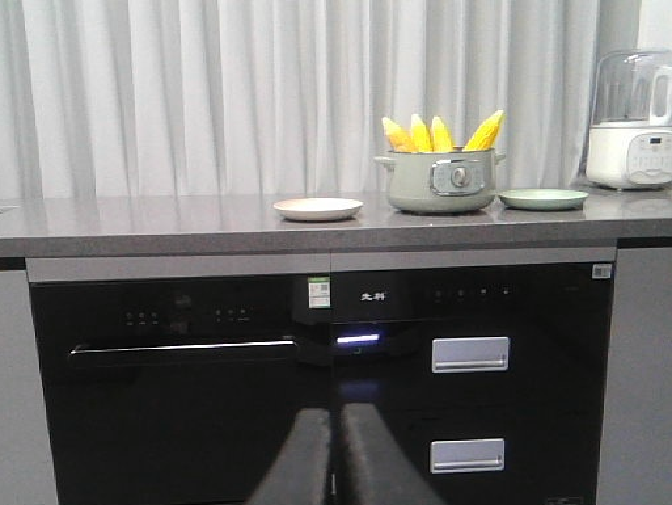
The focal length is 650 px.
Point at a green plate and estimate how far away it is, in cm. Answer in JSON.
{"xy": [542, 200], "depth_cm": 141.2}
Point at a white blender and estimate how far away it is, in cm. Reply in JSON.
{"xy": [634, 122], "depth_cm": 172.2}
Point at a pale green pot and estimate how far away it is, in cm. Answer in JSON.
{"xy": [440, 184], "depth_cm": 135.1}
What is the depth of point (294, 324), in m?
1.322
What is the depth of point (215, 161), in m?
1.858
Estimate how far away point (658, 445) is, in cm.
145.5
